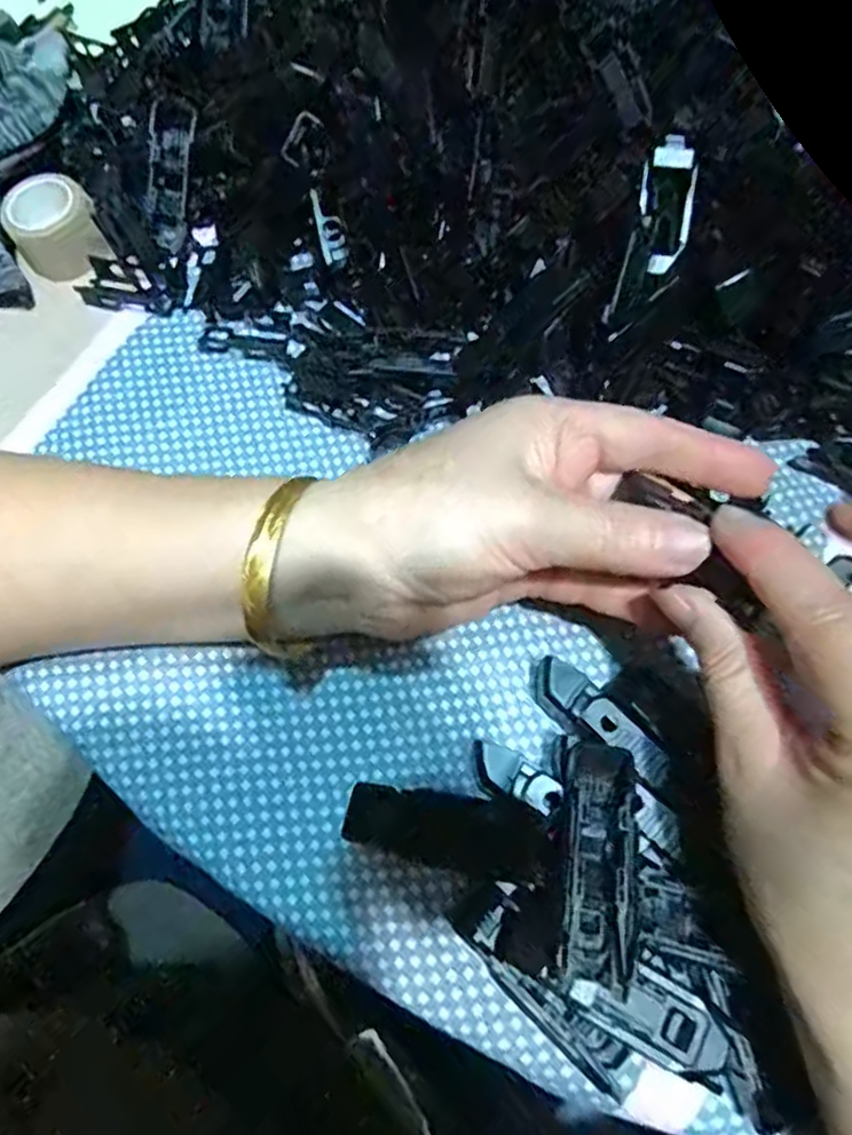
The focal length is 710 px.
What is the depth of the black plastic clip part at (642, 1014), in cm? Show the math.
Edges: (575, 979), (719, 1073)
True size ≈ 4.8 cm
Apparent size = √((719 - 575)² + (1073 - 979)²) = 172 px
Distance = focal length × true size / apparent size = 710 × 4.8 / 172 = 19.8 cm
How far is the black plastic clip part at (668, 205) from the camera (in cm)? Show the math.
Edges: (675, 135), (656, 278)
True size ≈ 5.6 cm
Apparent size = √((675 - 656)² + (278 - 135)²) = 144 px
Distance = focal length × true size / apparent size = 710 × 5.6 / 144 = 27.6 cm
